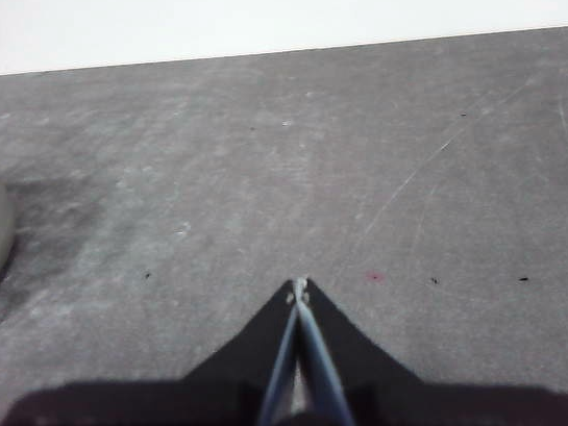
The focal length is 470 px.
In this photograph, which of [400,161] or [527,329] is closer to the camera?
[527,329]

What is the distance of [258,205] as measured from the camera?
389mm

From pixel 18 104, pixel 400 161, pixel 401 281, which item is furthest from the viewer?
pixel 18 104

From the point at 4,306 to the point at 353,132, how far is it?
332 millimetres

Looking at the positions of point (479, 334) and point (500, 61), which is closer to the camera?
point (479, 334)

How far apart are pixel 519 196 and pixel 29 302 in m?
0.36

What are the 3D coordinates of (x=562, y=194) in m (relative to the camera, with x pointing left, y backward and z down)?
(-0.207, -0.344, -0.014)

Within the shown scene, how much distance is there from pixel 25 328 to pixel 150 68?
1.802ft

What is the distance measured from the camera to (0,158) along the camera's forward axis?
53.8 centimetres

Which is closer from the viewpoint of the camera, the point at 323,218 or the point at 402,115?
the point at 323,218

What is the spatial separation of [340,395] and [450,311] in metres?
0.21

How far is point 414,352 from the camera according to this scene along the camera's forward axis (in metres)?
0.25

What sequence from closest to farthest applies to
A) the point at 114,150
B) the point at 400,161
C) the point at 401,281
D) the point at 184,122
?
the point at 401,281
the point at 400,161
the point at 114,150
the point at 184,122

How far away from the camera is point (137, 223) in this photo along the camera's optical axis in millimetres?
392

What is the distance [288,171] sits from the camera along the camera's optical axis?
43.0 cm

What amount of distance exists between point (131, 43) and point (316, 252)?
0.61 meters

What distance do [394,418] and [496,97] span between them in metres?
0.52

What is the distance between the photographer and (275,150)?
46.7 cm

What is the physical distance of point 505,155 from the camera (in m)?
0.40

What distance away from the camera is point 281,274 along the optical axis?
1.042ft

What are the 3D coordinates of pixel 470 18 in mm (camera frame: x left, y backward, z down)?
(-276, -682, -288)

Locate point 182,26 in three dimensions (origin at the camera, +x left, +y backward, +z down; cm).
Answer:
(16.1, -75.2, -29.9)

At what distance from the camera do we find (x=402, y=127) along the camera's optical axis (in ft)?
1.54
